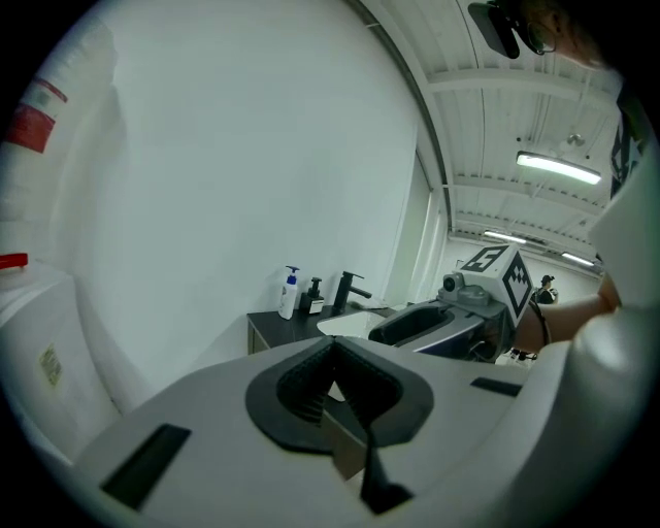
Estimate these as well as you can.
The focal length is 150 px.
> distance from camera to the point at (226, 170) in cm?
31.8
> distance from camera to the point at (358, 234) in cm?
76.2
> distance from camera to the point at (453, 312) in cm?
13.7
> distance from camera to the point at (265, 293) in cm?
47.9
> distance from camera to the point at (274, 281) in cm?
49.4
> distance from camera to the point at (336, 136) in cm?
52.8
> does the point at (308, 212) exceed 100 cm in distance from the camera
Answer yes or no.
No.
